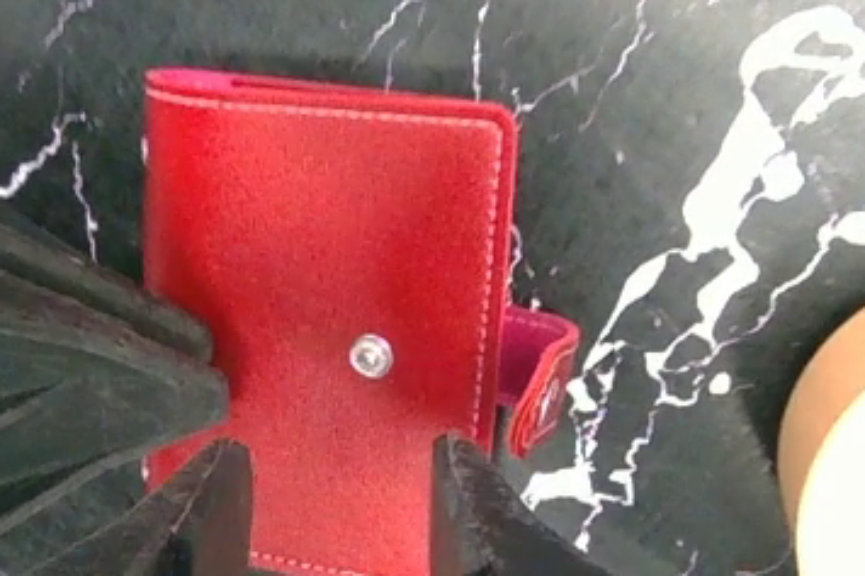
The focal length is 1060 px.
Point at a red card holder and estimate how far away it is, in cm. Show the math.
Location: (331, 193)
Edges: (212, 334), (577, 334)
Apparent size = 577 - 212 = 365 px
Physical size ≈ 7.4 cm
Distance from the camera = focal length · physical size / apparent size = 1060 · 7.4 / 365 = 21.5 cm
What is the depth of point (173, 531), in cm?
10.5
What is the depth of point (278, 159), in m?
0.20
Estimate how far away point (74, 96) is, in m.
0.23
